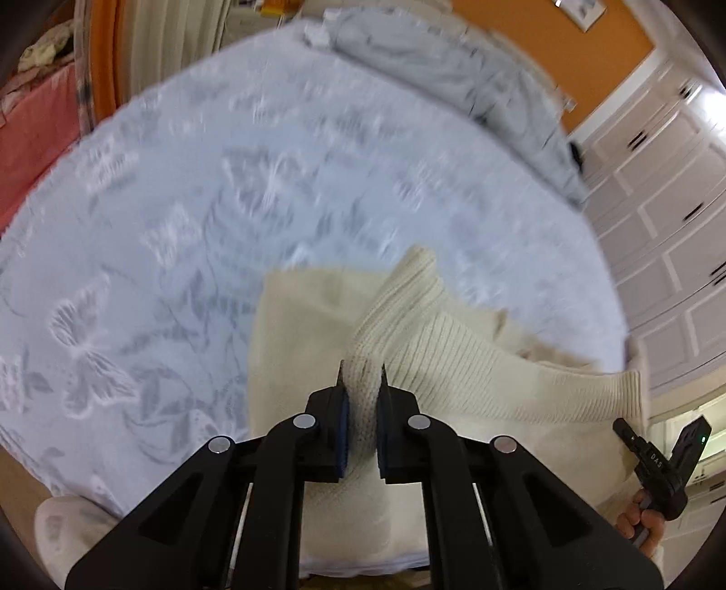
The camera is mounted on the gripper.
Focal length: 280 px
> How much distance separates the camera from the pale blue butterfly bed cover near (x=182, y=228) (inches)? Number only.
9.9
> Looking at this photo, what's the depth of the crumpled grey duvet near (x=454, y=77) (inches)? Number only.
31.8
> Along the viewing direction, how far away is the spot at (x=558, y=174) (inches)? Number only.
37.9
